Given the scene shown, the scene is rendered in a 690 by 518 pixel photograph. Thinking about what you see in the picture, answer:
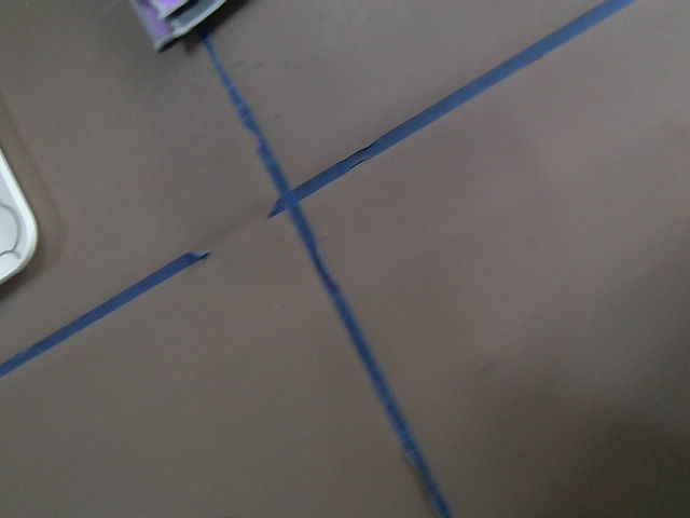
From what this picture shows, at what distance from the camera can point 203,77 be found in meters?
0.376

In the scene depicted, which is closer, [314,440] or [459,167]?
[459,167]

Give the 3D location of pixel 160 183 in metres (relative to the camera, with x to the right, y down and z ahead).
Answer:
(-0.144, -0.057, 0.386)

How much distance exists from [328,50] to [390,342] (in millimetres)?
213

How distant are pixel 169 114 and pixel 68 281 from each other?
15.9 centimetres

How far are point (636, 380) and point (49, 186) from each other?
0.460m

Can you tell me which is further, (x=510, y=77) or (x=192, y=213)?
(x=192, y=213)

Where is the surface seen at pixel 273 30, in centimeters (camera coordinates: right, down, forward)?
(-5.3, -16.5, 36.4)

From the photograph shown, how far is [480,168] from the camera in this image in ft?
1.111

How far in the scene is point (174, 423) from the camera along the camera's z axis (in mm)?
390

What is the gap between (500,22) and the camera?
0.333 m

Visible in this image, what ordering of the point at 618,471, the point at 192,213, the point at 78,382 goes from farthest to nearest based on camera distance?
the point at 78,382, the point at 192,213, the point at 618,471

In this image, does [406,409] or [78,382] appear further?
[78,382]

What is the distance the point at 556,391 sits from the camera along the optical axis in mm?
334

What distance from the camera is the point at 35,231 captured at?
405mm

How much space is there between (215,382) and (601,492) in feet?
0.924

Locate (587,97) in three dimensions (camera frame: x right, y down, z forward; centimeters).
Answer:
(15.7, -10.4, 32.4)

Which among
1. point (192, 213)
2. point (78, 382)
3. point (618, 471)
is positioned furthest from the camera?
point (78, 382)

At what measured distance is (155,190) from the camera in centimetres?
38.7

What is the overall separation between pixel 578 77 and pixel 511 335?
175 millimetres

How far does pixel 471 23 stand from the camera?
1.105 feet

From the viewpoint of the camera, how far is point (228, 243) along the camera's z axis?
37.6 centimetres

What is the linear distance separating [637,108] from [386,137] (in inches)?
6.38
